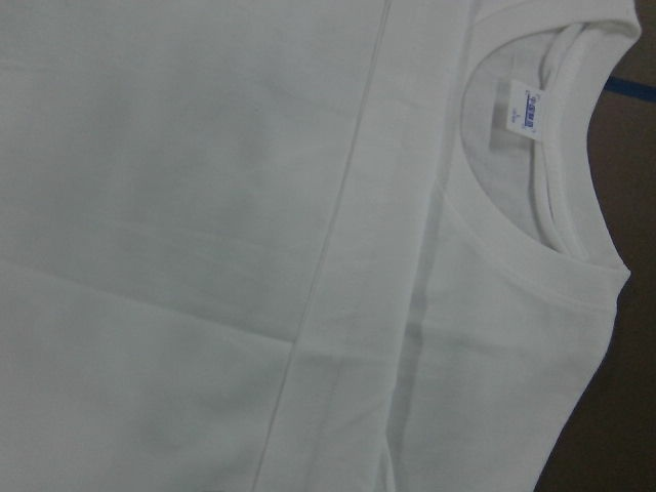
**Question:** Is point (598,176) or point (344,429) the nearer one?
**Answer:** point (344,429)

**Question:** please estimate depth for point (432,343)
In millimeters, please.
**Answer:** 235 mm

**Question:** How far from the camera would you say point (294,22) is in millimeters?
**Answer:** 266 mm

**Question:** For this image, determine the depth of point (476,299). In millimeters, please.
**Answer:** 241 mm

